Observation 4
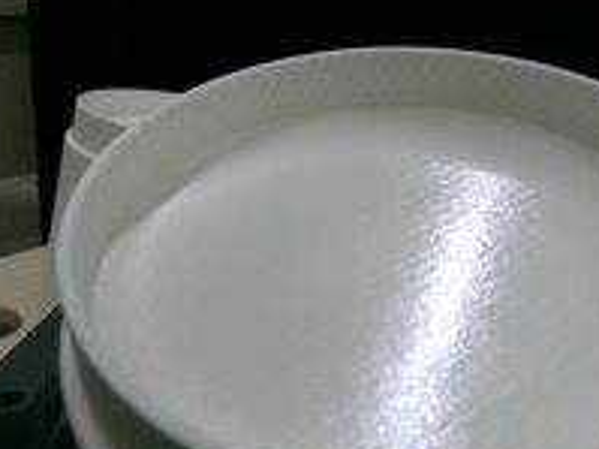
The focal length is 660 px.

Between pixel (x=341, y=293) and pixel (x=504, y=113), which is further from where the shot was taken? Pixel (x=504, y=113)
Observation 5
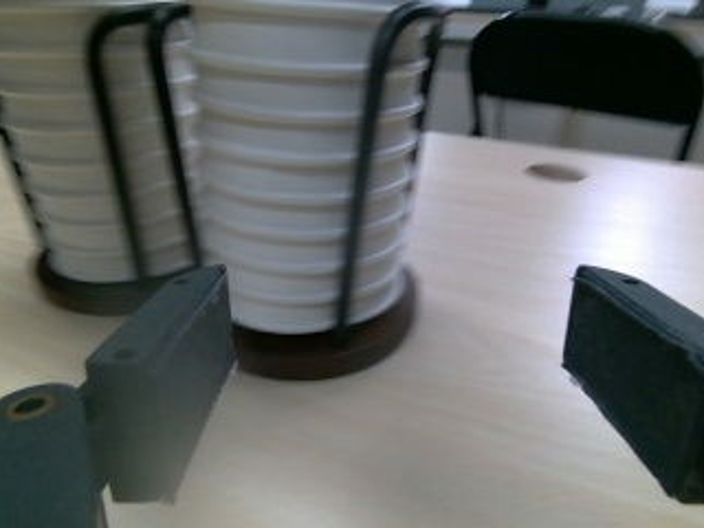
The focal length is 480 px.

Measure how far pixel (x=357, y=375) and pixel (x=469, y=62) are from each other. 94.7 centimetres
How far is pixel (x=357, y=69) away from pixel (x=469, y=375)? 12.4 centimetres
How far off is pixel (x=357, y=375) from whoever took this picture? 19.3 centimetres
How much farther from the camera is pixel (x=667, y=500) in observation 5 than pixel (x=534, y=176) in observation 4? 4.5 centimetres
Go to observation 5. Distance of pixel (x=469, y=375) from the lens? 19.3 centimetres
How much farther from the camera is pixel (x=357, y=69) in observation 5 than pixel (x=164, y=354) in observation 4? 6.9 centimetres
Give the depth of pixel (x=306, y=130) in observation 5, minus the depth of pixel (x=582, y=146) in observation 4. 4.8 centimetres
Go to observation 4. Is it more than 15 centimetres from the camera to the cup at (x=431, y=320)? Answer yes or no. No
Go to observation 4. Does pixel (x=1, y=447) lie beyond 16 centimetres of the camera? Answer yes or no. No
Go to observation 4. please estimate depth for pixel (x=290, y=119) 11.4 centimetres
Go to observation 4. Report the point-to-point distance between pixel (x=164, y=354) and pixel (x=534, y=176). 6.1 centimetres
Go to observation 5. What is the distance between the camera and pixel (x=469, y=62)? 98.3 centimetres
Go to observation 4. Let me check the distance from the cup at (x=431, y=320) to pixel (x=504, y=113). 4.9 centimetres
